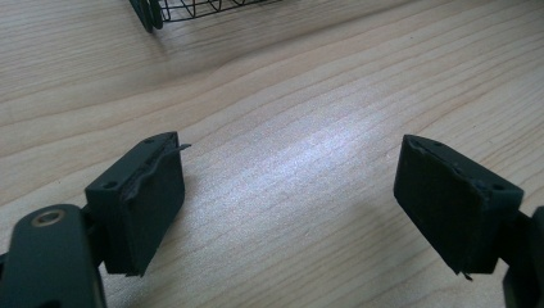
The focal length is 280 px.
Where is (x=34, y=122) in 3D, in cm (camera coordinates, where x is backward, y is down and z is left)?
(-11.0, -1.3, 9.5)

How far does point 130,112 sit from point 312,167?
0.264 ft

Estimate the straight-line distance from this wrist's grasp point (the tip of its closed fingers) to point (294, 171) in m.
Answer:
0.006

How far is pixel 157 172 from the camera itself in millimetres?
76

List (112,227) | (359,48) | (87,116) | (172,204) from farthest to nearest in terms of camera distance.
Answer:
(359,48) > (87,116) > (172,204) > (112,227)

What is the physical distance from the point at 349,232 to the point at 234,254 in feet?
0.145

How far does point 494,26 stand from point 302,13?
0.415 feet

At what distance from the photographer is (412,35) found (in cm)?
16.3

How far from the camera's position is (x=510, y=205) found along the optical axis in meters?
0.060

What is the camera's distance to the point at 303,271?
0.099 meters

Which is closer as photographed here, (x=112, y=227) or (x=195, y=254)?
(x=112, y=227)

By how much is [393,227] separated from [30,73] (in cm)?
16.6

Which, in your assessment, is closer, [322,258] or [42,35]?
[322,258]

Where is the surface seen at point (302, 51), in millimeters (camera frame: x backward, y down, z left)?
(-145, -53, -16)

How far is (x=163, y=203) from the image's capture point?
8.1 centimetres

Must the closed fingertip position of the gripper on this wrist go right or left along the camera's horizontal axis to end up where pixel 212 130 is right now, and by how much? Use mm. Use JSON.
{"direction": "left", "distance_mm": 35}

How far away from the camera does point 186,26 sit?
14.3 centimetres

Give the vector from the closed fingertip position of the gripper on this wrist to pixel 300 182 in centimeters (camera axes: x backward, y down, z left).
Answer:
(-0.2, 1.0, -0.2)

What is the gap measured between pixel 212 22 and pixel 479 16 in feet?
0.560

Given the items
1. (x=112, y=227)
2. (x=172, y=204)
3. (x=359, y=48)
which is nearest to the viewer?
(x=112, y=227)

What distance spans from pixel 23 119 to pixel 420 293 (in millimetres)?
166

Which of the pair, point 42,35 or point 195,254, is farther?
point 42,35

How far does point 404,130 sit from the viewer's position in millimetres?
131

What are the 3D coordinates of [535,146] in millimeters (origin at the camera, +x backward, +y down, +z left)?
(-136, -4, -130)

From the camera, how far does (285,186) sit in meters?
0.112

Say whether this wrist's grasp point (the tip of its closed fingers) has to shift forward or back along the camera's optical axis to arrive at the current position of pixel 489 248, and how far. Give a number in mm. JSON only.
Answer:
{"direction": "back", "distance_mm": 47}

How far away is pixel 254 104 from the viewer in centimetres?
12.7
